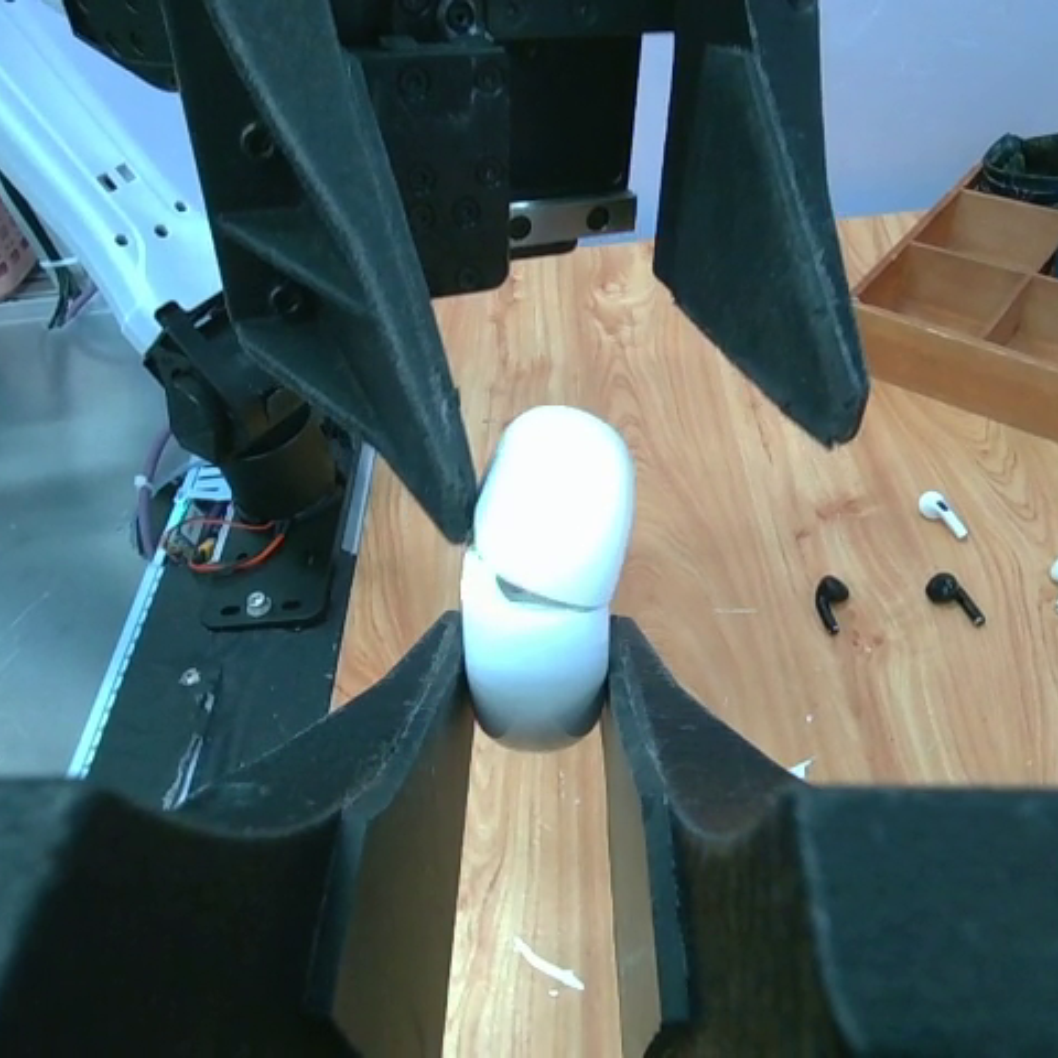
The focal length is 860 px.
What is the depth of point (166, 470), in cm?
57.2
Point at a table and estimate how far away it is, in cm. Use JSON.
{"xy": [761, 497], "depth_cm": 50.4}
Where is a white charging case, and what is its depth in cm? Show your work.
Location: (547, 552)
Edge pixels: (512, 746), (571, 407)
Size in the image = √((571 − 512)² + (746 − 407)²) = 344 px
True size ≈ 4.9 cm
Distance from the camera = focal length × true size / size in the image = 860 × 4.9 / 344 = 12.2 cm
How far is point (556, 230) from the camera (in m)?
0.195
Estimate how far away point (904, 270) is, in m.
0.585
